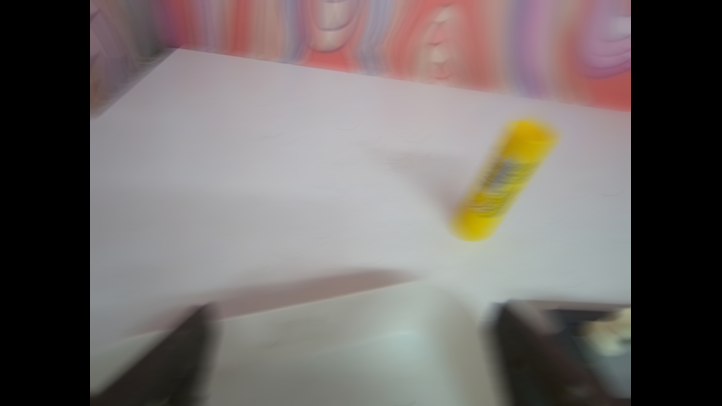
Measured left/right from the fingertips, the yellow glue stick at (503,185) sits 111 mm to the right.
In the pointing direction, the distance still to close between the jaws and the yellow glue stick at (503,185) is 107 mm.
